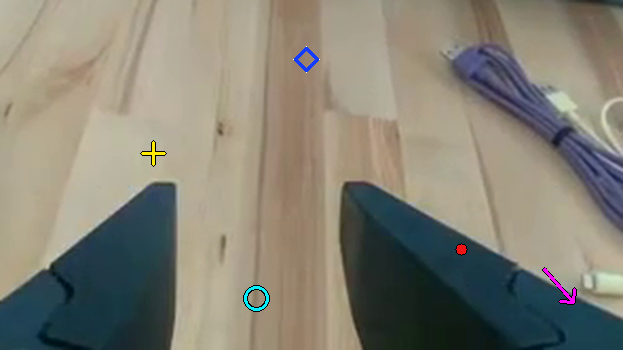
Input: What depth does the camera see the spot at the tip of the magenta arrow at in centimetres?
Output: That's 7.4 cm.
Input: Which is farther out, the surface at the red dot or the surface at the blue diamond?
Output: The surface at the blue diamond is farther.
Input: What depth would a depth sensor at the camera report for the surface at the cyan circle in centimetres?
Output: 31.8 cm or so.
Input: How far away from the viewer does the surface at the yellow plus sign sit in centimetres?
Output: Roughly 36.2 cm from the viewpoint.
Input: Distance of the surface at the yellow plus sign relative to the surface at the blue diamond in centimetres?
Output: Roughly 12.8 cm.
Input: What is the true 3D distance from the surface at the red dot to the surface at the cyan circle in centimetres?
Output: 24.1 cm
